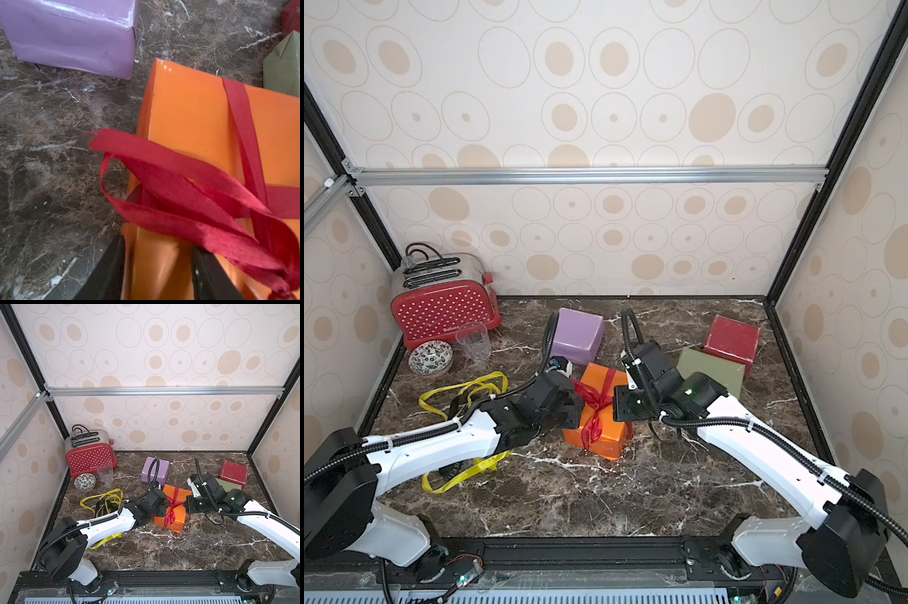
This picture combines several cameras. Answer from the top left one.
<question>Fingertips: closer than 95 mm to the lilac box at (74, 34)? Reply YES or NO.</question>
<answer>NO</answer>
